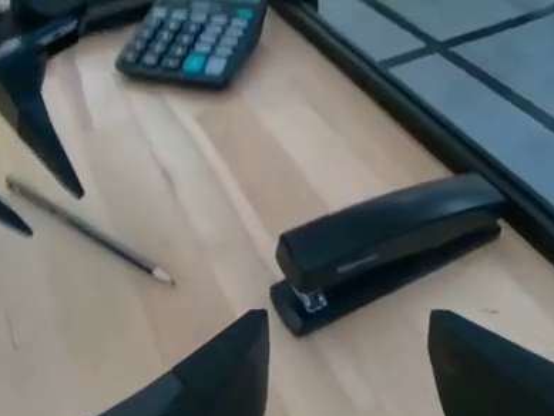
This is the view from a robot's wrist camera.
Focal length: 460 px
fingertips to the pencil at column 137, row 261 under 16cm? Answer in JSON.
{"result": false}
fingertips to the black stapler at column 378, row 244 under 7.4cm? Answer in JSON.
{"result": false}
